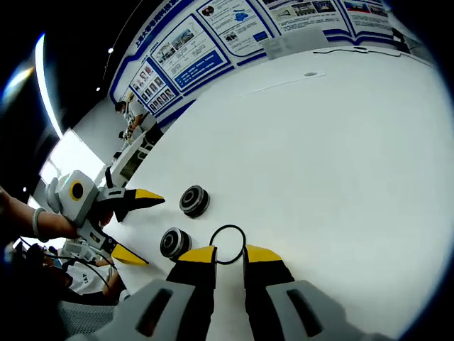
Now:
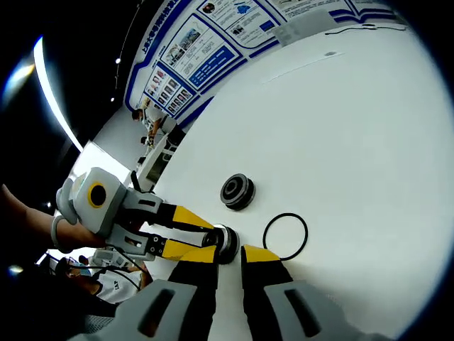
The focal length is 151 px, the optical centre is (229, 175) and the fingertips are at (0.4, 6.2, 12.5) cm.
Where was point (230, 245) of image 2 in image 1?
[182, 246]
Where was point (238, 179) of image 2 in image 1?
[195, 190]
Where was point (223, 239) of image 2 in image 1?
[177, 241]
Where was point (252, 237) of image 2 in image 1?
[201, 242]
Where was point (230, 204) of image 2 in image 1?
[187, 211]
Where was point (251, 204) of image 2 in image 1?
[205, 213]
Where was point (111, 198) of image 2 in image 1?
[87, 194]
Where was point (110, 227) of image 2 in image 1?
[83, 219]
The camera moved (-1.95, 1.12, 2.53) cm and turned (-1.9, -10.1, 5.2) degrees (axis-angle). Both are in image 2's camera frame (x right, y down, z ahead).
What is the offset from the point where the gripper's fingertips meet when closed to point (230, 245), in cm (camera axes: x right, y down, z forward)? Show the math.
Match in image 1: (182, 246)
Lens distortion: too large to triangulate
Estimated depth ≈ 13.7 cm
Right of the camera ≈ 0.1 cm
Down from the camera ≈ 6.9 cm
From the fingertips = (right, down, depth) − fingertips = (0.1, 6.9, 13.7) − (0.4, 6.2, 12.5) = (-0.3, 0.7, 1.2) cm
Between the fingers? maybe
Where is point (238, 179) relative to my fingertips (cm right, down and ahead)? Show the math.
Match in image 1: (195, 190)
Lens distortion: small
With the camera's turn undone = (195, 190) rotated by (1.9, 10.1, -5.2) degrees = (223, 186)
Parallax in x = 223 − 238 = -15 px
Pixels from centre = 223 − 229 = -6 px
Depth = (focal length × move right − pixels from centre × move ahead) ÷ parallax = (151 × (-1.95) − (-6) × 2.53) ÷ (-15) = (-294.45 − (-15.18)) ÷ (-15) = -279.27 ÷ (-15) = 18.6 cm
Right of the camera = (x − centre x) × depth ÷ focal length = (238 − 229) × 18.6 ÷ 151 = 1.1 cm
Down from the camera = (y − centre y) × depth ÷ focal length = (179 − 175) × 18.6 ÷ 151 = 0.5 cm
From the fingertips = (right, down, depth) − fingertips = (1.1, 0.5, 18.6) − (0.4, 6.2, 12.5) = (0.7, -5.7, 6.1) cm
Between the fingers? no
